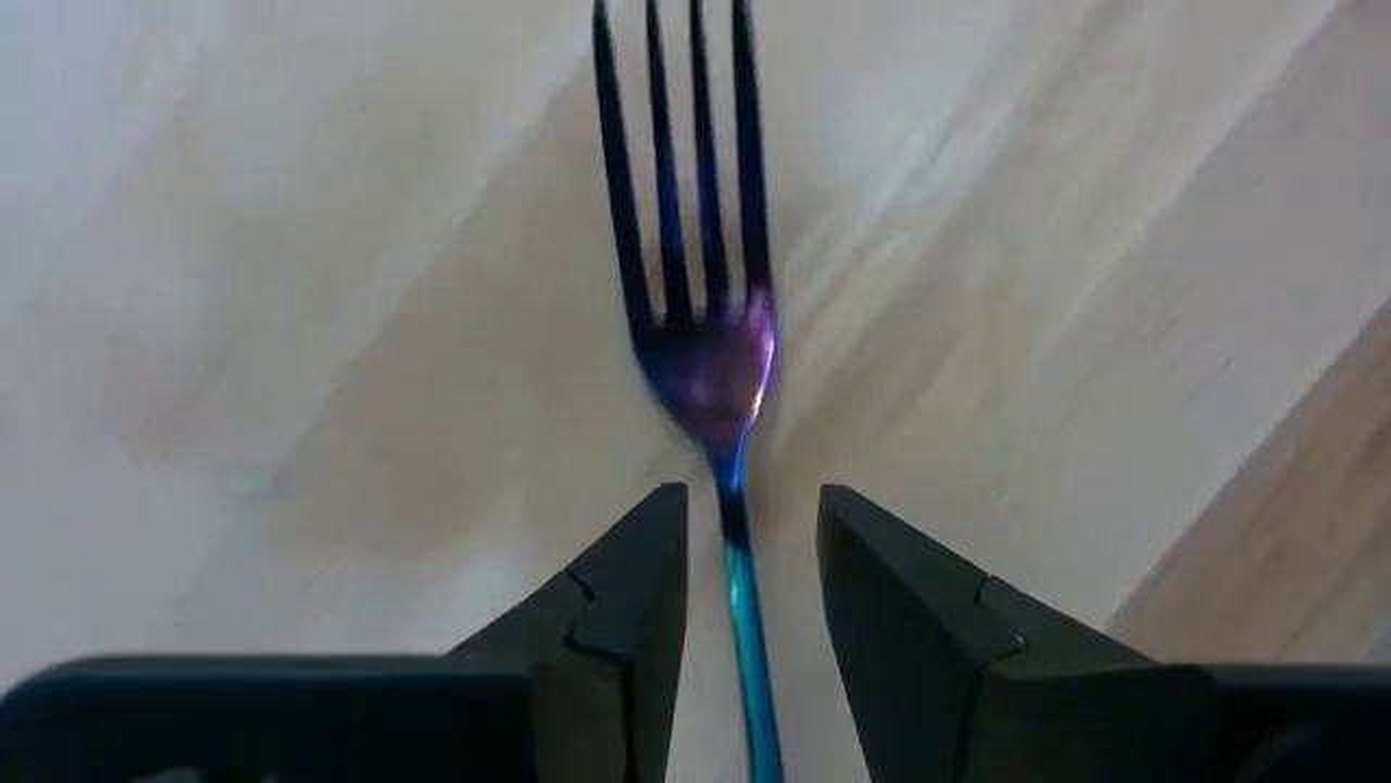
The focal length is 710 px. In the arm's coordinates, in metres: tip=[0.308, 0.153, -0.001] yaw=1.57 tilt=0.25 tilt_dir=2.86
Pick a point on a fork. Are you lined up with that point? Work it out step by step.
Fork: pixel (707, 349)
Where the gripper would land: (755, 502)
Error right in the image ≈ -0.009 m
Error up in the image ≈ 0.026 m
Image right, in the arm's axes = (cos(yaw), sin(yaw)) = (cos(1.57), sin(1.57)) = (0.001, 1.000)
Image up, in the arm's axes = (-sin(yaw), cos(yaw)) = (-1.000, 0.001)
Move = error right × image right + error up × image up = -0.009 × (0.001, 1.000) + 0.026 × (-1.000, 0.001) = (-0.026, -0.009) m
New position = tip + move = (0.308, 0.153) + (-0.026, -0.009) = (0.282, 0.144) m
Length of the move = √((-0.026)² + (-0.009)²) = 0.028 m
Lined up (within 0.02 m)? 0.028 ≥ 0.02, so no
